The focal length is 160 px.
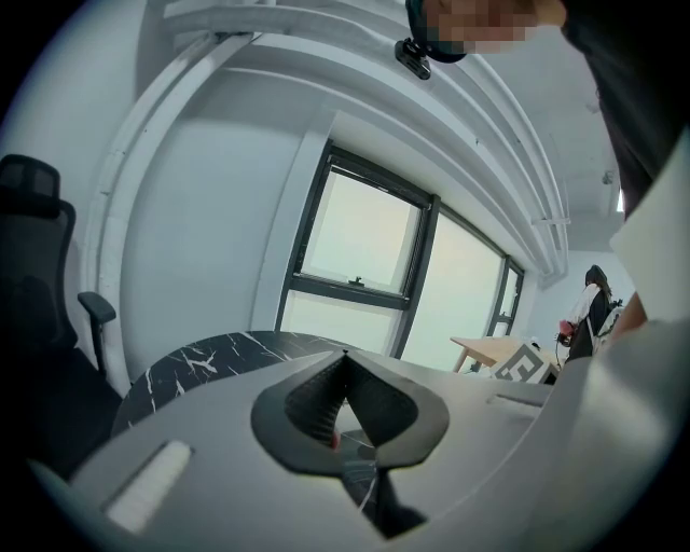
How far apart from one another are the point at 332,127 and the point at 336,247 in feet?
2.415

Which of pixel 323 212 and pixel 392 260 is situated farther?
pixel 392 260

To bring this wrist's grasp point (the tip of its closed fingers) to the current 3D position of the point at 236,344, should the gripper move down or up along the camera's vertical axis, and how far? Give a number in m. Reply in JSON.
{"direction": "down", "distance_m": 0.186}

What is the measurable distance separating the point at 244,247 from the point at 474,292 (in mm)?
2142

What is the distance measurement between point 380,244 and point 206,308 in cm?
108.8

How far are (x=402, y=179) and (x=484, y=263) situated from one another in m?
1.446

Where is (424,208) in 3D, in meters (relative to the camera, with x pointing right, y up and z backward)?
(0.638, 0.502, -1.158)

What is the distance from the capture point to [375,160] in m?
0.968

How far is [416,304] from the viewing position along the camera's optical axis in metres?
1.161

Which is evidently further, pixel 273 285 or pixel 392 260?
pixel 392 260

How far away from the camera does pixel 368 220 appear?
1101mm

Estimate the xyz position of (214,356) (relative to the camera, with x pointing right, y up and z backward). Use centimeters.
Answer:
(-36.6, -23.9, -35.6)

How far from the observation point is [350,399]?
0.095 m

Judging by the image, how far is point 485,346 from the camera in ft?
3.021

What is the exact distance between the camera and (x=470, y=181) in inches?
36.49

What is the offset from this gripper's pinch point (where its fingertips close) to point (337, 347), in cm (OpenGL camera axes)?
(-3.0, -26.0, -52.4)

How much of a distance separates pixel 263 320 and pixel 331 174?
3.131 ft

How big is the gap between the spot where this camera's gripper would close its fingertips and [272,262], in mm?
583

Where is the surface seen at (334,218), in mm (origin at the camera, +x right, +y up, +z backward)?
(-57, 354, -1036)

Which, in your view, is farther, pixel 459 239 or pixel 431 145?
pixel 459 239

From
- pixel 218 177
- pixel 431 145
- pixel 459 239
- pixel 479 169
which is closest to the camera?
pixel 218 177

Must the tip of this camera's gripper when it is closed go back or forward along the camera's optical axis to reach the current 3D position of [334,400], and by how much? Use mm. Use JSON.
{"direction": "back", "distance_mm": 20}

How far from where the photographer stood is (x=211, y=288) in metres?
0.548

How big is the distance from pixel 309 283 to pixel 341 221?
452 millimetres

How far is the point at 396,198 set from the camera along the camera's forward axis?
114.0 centimetres

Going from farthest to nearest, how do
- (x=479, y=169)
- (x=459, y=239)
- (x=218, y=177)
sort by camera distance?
(x=459, y=239) → (x=479, y=169) → (x=218, y=177)

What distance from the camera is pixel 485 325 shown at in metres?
1.723
